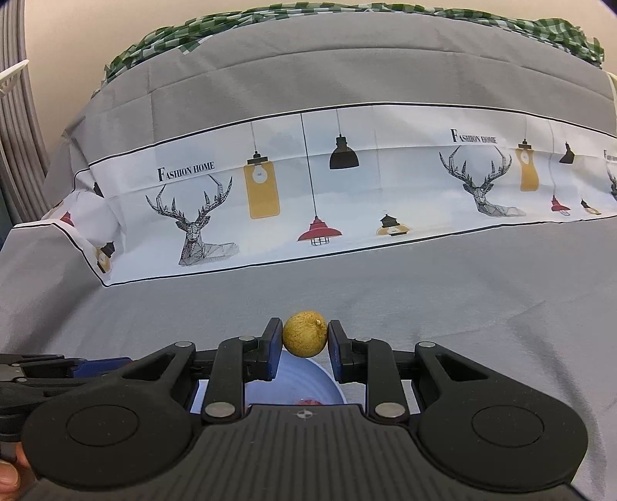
Which is further off, the small round yellow-brown fruit near (305, 333) or the grey cloth near (463, 308)?
Answer: the grey cloth
Depth check: is the point at (456, 296) in front of the point at (89, 291) from the camera's point of view? (yes/no)
Answer: yes
I need to know which is nearer the camera, the point at (541, 345) or the point at (355, 244).
Answer: the point at (541, 345)
The small round yellow-brown fruit near (305, 333) and the grey cloth near (463, 308): distance?
Answer: 30.3 cm
the depth at the point at (178, 266)?
Answer: 52.3 cm
From this vantage point, how far off is the point at (445, 384)?
Answer: 6.4 cm
